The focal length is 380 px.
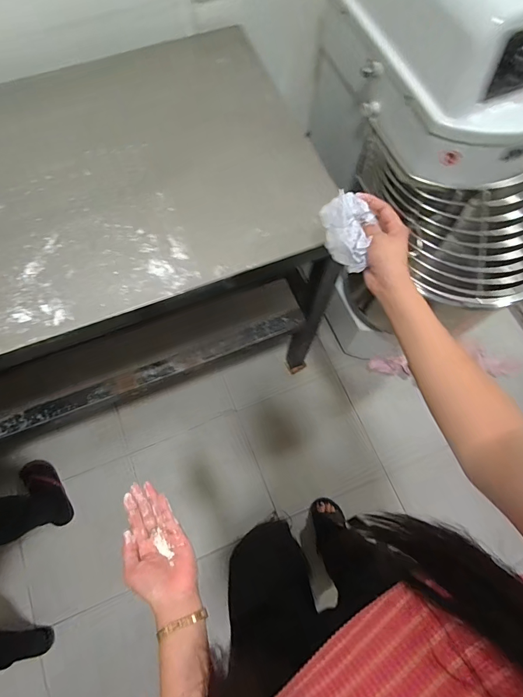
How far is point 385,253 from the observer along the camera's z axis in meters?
0.471

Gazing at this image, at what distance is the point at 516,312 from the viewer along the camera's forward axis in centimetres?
146.3

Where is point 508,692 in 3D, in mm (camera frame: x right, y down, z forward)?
(120, 167, 183)

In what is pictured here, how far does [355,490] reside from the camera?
4.261ft

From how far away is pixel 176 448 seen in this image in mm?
1305

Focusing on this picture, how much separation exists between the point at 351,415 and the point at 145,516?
0.995m

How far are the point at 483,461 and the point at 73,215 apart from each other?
720 millimetres

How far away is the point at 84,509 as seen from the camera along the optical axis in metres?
1.228

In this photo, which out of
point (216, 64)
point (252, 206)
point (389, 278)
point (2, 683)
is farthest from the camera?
point (2, 683)

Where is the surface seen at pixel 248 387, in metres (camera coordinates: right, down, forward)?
(-0.049, 0.146, 1.384)

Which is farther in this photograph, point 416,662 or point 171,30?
point 171,30

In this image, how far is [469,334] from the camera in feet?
4.732

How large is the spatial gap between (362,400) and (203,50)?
1120 millimetres

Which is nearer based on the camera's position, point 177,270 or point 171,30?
point 177,270

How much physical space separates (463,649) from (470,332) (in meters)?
1.423

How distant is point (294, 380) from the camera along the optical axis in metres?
1.394

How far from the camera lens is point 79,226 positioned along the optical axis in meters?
0.669

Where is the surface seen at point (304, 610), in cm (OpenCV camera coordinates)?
(8.0, 49.2, 70.6)

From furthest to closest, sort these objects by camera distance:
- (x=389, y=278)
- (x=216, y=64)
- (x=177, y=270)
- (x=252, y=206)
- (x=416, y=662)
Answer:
1. (x=216, y=64)
2. (x=252, y=206)
3. (x=177, y=270)
4. (x=389, y=278)
5. (x=416, y=662)

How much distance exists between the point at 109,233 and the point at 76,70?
0.430m

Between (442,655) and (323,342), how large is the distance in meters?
1.238

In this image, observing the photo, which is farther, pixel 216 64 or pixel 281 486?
pixel 281 486

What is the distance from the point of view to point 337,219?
1.756ft
